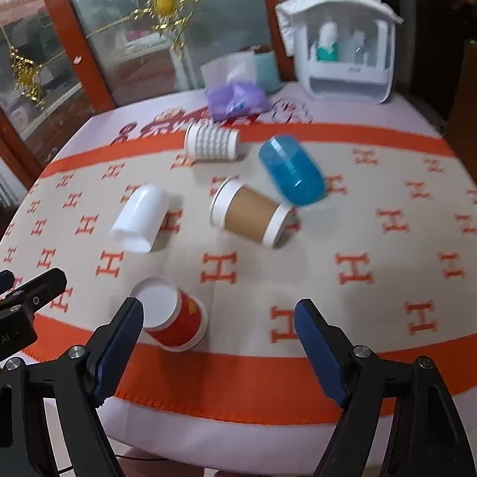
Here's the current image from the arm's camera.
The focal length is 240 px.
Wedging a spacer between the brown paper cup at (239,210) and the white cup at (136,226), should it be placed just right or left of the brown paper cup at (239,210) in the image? Left
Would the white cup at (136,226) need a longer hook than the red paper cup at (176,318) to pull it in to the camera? Yes
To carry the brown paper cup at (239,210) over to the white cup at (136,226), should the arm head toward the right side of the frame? No
